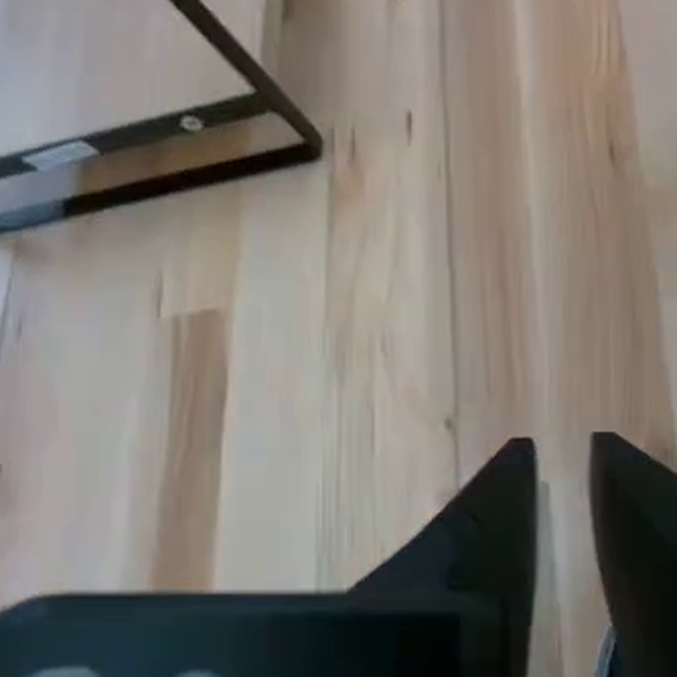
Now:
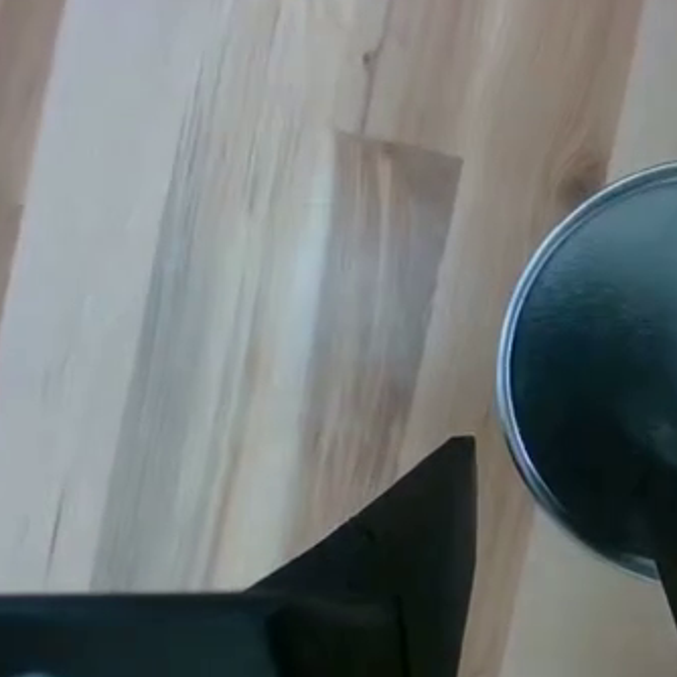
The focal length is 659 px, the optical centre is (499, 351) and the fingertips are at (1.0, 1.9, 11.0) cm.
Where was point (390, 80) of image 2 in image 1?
[470, 433]
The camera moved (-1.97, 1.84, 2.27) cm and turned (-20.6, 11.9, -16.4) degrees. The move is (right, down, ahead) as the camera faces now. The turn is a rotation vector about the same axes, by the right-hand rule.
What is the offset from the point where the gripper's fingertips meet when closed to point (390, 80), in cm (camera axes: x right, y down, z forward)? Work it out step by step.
Same point in image 1: (470, 433)
Lens distortion: small
Without the rotation = (470, 433) rotated by (20.6, -11.9, 16.4) degrees = (339, 161)
Shift in y = 161 − 80 = 81 px
Pixels from centre = 161 − 351 = -190 px
Depth = (focal length × move down − pixels from centre × move ahead) / shift = (659 × 1.84 − (-190) × 2.27) / 81 = (1212.56 − (-431.3)) / 81 = 1643.86 / 81 = 20.3 cm
Right of the camera = (x − centre x) × depth / focal length = (390 − 499) × 20.3 / 659 = -3.4 cm
Down from the camera = (y − centre y) × depth / focal length = (80 − 351) × 20.3 / 659 = -8.3 cm
From the fingertips = (right, down, depth) − fingertips = (-3.4, -8.3, 20.3) − (1.0, 1.9, 11.0) = (-4.4, -10.2, 9.3) cm
If I closed now, would that point be between the fingertips? no
